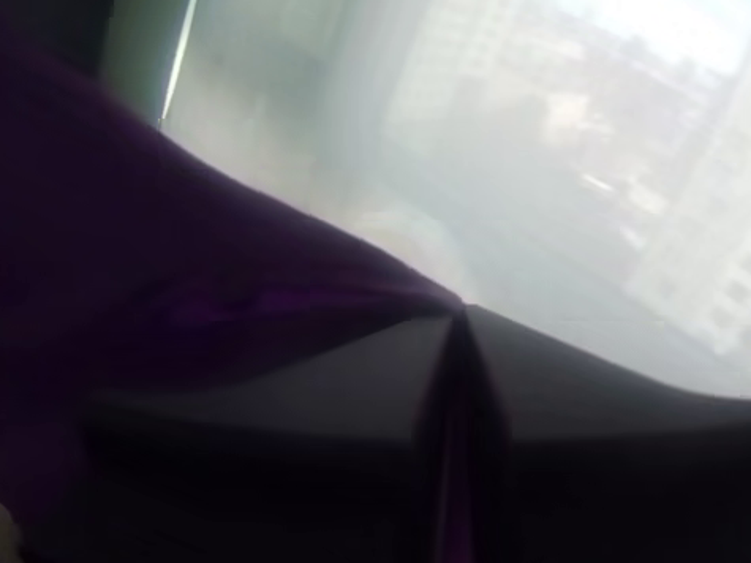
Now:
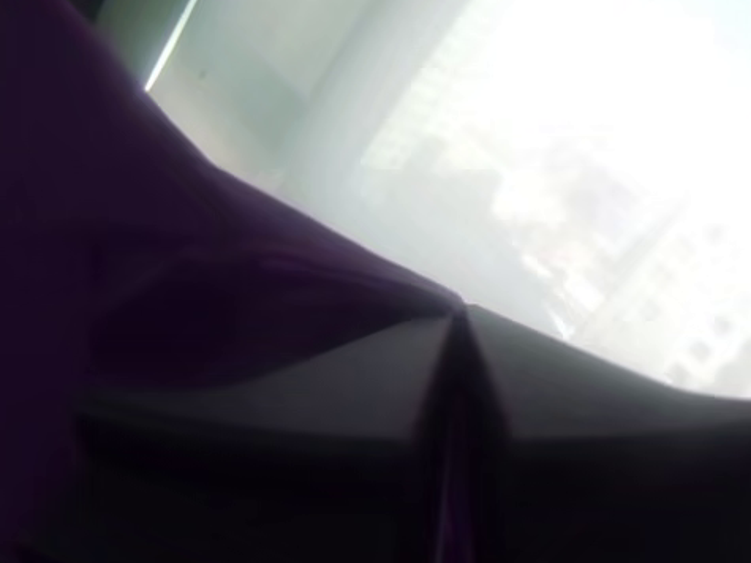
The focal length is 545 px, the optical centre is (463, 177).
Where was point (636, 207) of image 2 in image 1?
[681, 105]
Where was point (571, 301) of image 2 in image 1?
[637, 211]
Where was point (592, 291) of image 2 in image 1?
[653, 197]
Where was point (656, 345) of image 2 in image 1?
[727, 240]
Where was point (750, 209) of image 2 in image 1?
out of view
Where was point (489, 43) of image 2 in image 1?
out of view
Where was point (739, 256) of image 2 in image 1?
out of view
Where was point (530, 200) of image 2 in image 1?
[575, 117]
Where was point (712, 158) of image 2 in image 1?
[746, 43]
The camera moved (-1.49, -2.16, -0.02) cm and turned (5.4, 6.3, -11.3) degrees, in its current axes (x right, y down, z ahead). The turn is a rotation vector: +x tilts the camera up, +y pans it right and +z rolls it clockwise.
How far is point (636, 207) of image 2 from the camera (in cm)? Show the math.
Same point in image 1: (681, 105)
Lens distortion: too large to triangulate
Depth by eye ~ 75.8 cm
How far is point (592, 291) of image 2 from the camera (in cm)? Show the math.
Same point in image 1: (653, 197)
Lens distortion: too large to triangulate
Depth by eye ~ 77.8 cm
